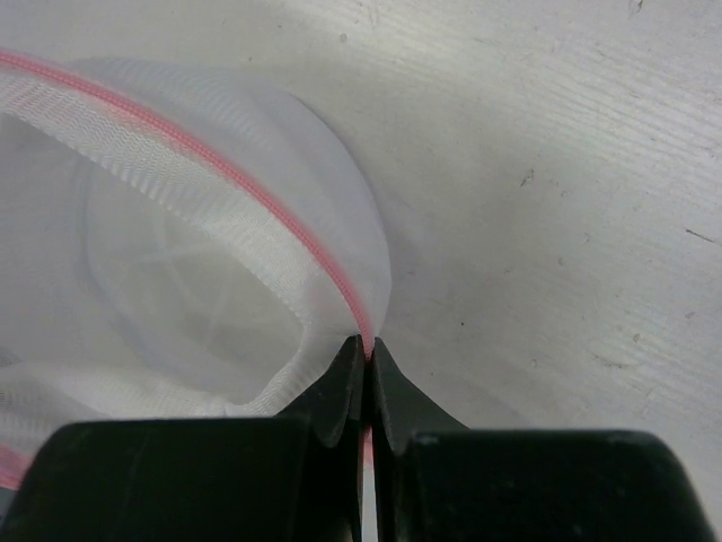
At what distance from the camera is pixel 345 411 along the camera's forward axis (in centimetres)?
8.3

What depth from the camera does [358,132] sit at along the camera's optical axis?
0.193 metres

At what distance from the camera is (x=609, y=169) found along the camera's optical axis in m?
0.161

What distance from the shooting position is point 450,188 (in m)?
0.184

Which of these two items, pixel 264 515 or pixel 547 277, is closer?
pixel 264 515

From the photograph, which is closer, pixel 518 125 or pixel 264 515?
pixel 264 515

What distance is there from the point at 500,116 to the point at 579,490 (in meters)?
0.163

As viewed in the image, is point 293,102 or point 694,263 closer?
point 694,263

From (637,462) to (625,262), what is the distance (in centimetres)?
15.7

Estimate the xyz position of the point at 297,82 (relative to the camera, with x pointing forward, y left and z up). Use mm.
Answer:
(197, 33, 87)

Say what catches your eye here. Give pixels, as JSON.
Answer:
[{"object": "round white mesh laundry bag", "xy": [204, 260]}]

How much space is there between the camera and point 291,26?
0.631 ft

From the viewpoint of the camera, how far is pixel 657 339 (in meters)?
0.169

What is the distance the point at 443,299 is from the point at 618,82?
10.5cm

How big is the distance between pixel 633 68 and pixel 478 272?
9.1 centimetres

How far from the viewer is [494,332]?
193 mm

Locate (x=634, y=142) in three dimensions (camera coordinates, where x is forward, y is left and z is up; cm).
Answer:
(15.6, -9.4, 4.8)

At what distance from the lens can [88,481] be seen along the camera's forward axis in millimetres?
32
